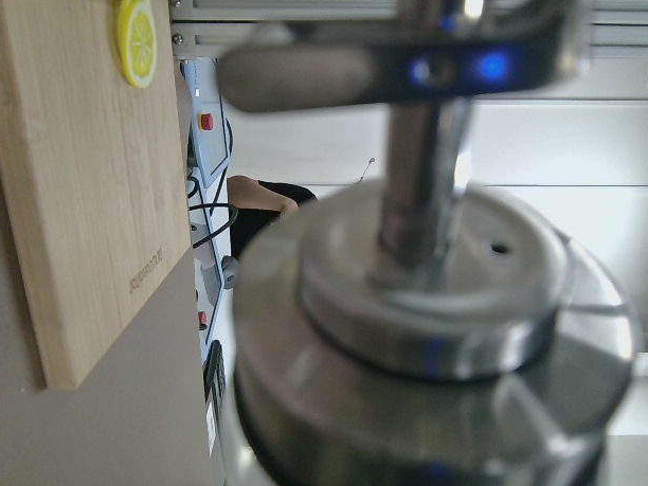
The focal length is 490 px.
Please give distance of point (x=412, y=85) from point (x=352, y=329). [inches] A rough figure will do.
2 in
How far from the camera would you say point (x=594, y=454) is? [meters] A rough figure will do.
Roughly 0.11 m from the viewpoint.
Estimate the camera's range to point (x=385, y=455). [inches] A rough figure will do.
Maybe 4 in.
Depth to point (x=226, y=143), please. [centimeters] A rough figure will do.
It's about 107 cm away.
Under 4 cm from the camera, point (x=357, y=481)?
no
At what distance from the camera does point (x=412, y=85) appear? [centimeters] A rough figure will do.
About 9 cm.
